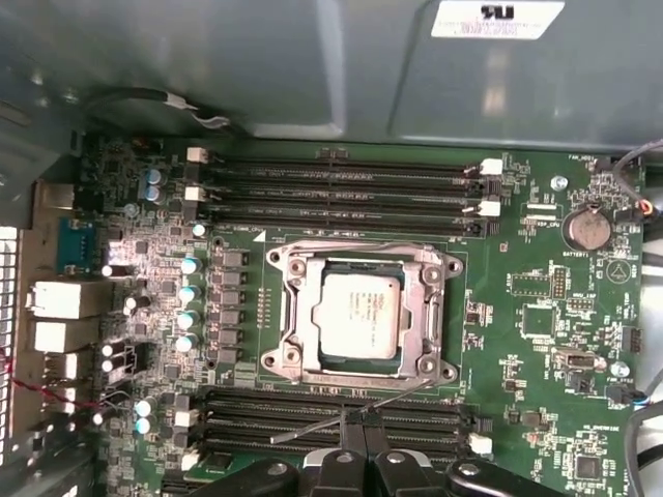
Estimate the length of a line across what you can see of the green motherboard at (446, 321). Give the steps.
True size ≈ 28.2 cm
Edge pixels: (107, 316), (636, 325)
Apparent size = √((636 − 107)² + (325 − 316)²) = 529 px
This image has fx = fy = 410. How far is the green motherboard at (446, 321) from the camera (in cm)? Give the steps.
Depth = focal length × true size / apparent size = 410 × 28.2 / 529 = 21.9 cm
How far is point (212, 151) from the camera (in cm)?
21.1
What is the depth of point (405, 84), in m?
0.148
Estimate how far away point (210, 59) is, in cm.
14.6
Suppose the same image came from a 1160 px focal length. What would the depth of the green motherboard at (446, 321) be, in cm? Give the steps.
Depth = focal length × true size / apparent size = 1160 × 28.2 / 529 = 61.8 cm
